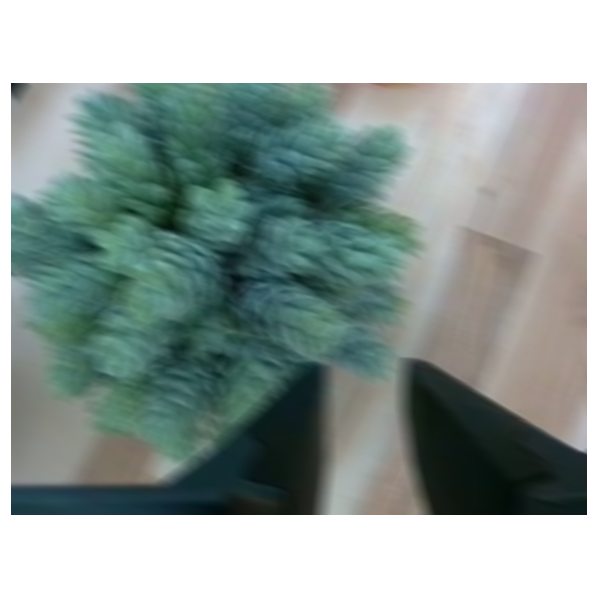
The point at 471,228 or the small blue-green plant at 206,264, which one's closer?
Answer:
The small blue-green plant at 206,264.
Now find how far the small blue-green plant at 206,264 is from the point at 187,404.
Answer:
4.2 centimeters.
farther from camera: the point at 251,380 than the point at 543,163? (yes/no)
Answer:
No.
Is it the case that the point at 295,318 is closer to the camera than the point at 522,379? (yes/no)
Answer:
Yes.
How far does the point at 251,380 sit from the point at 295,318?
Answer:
2.6 centimeters.
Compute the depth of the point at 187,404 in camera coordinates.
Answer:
15.4 centimeters.
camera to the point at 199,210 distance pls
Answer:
14.8 centimeters.
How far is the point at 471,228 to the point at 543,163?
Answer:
5.4 centimeters.
